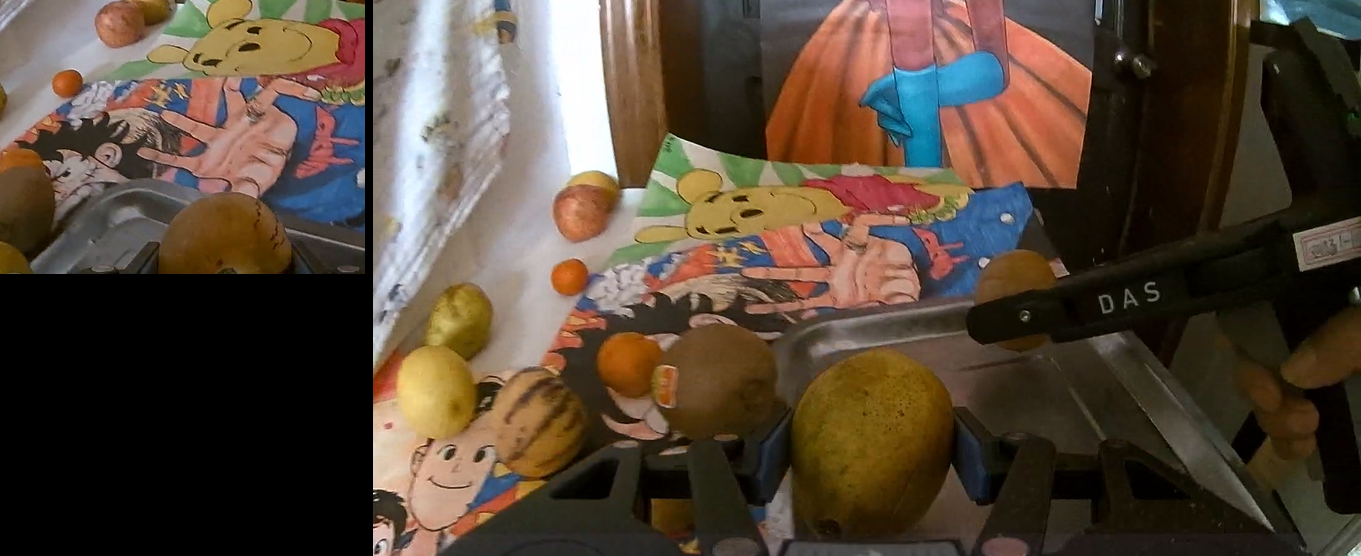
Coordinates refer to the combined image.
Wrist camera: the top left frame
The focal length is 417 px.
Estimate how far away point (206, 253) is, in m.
0.118
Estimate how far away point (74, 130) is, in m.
0.358
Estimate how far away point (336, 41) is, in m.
0.406
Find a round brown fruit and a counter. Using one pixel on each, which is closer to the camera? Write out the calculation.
Round brown fruit: pixel (224, 258), depth ≈ 11.7 cm
Counter: pixel (24, 63), depth ≈ 48.3 cm
Compare the depths: 11.7 < 48.3
Closer to the camera: round brown fruit
